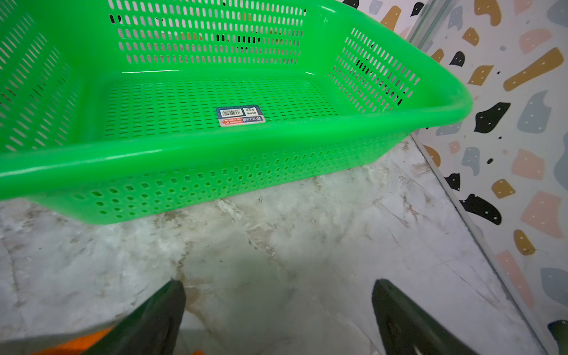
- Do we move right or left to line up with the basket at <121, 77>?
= left
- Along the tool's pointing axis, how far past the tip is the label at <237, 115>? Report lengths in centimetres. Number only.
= 19
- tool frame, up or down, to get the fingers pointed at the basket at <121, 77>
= up
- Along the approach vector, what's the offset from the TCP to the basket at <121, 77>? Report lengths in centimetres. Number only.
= 21
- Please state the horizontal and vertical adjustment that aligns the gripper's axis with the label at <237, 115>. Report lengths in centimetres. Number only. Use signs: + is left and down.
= (+5, -4)
